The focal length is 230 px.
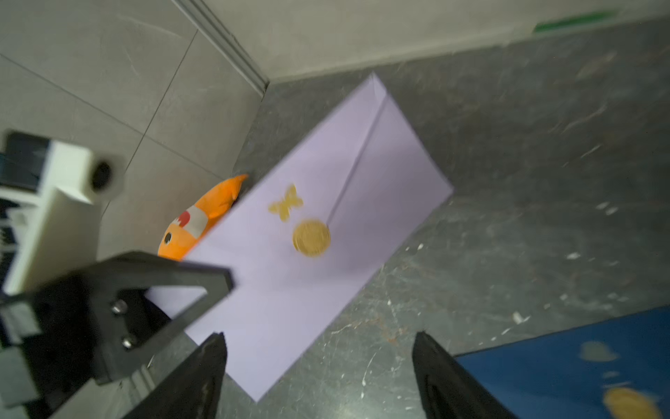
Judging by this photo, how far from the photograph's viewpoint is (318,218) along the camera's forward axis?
0.168m

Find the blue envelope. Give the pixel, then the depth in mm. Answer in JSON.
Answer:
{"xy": [544, 377], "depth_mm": 211}

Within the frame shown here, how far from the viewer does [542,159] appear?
0.870ft

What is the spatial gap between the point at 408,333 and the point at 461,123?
270mm

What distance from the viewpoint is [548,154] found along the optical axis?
0.264m

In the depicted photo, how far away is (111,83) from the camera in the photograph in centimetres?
44.0

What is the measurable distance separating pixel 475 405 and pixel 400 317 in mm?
246

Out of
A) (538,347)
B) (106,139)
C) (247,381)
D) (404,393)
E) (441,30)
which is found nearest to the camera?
(247,381)

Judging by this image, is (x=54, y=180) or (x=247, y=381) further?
(x=247, y=381)

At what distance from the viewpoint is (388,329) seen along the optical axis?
0.289 meters

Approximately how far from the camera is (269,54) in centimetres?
58.3

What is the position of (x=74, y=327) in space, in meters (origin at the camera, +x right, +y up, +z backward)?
(-0.137, -0.061, -0.129)

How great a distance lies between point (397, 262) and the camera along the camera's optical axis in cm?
30.9

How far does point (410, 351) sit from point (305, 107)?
0.462 m

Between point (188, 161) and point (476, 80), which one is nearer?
point (476, 80)

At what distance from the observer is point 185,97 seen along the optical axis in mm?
538

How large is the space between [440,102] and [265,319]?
0.364m

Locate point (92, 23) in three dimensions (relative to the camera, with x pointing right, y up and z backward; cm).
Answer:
(-40.1, 30.3, -40.8)
